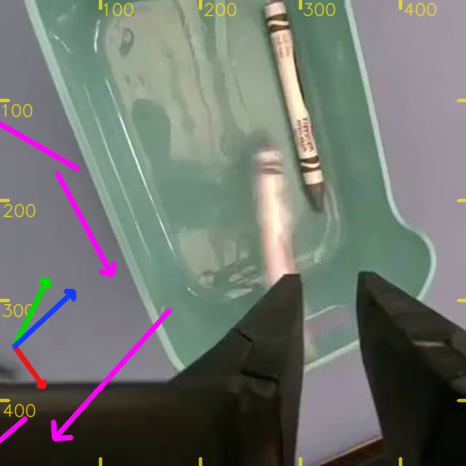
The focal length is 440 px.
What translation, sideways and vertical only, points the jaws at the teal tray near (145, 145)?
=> 66 mm left / 24 mm up
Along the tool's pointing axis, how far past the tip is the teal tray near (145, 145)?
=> 81 mm
